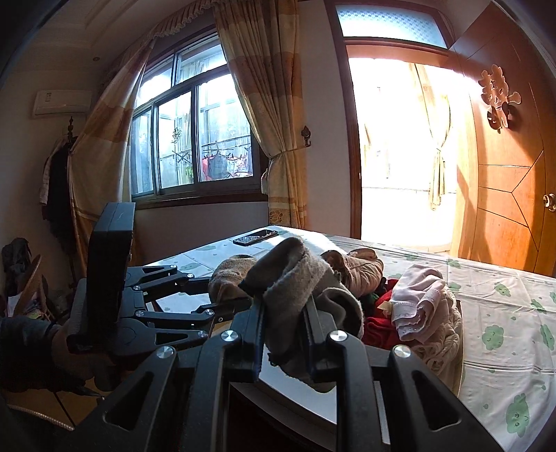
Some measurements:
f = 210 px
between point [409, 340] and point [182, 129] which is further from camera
Point [182, 129].

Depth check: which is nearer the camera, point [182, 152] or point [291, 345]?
Point [291, 345].

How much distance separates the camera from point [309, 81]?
Around 108.7cm.

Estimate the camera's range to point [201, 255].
Around 59.6cm.

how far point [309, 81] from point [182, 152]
Around 121.9cm.

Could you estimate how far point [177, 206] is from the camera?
Around 162.8cm.

